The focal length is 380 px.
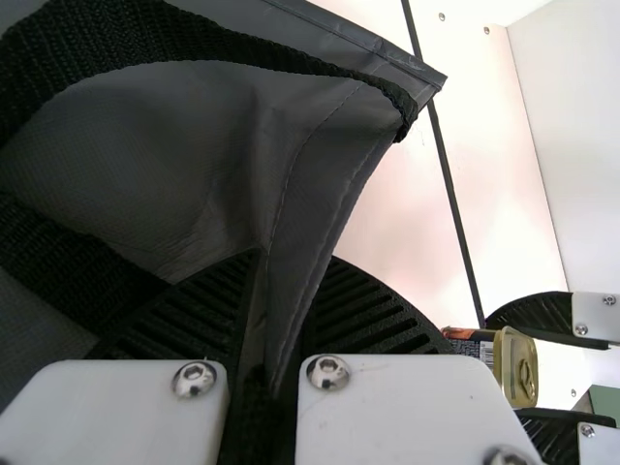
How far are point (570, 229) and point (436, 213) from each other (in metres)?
0.361

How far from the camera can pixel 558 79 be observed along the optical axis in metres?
0.664

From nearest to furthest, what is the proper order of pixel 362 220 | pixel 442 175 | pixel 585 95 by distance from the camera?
pixel 362 220 < pixel 442 175 < pixel 585 95

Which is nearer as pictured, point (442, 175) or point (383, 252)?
point (383, 252)

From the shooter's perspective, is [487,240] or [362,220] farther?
[487,240]

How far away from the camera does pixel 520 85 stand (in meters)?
0.714

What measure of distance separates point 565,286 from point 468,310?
0.320 metres

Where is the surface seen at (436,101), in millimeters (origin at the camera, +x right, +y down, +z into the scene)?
(184, -183, 549)

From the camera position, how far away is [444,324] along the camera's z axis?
479 mm

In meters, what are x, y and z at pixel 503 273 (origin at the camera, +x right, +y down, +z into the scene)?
(0.297, 0.073, 0.579)

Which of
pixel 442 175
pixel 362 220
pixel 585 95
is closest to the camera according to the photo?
pixel 362 220

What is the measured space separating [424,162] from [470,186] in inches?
4.11

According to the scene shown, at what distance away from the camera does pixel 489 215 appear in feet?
1.909

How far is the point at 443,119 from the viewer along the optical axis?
0.549m

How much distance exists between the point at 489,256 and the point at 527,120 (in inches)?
12.55

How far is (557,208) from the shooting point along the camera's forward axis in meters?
0.699

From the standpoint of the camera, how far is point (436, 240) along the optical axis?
1.629 ft

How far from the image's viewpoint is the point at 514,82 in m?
0.703

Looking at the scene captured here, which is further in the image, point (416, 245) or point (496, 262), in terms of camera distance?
point (496, 262)

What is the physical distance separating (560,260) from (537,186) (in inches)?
5.80

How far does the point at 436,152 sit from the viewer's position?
1.731ft

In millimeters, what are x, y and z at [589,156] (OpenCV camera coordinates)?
(483, -121, 646)

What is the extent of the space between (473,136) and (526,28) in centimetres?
28.6
